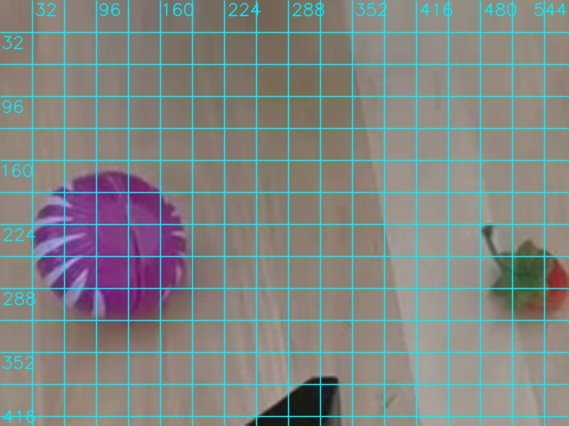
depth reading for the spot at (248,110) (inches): 14
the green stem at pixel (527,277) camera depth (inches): 12
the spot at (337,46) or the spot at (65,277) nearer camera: spot at (65,277)
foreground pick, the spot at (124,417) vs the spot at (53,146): spot at (124,417)
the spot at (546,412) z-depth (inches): 11
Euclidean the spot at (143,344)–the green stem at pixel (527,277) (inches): 6
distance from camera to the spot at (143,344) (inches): 12
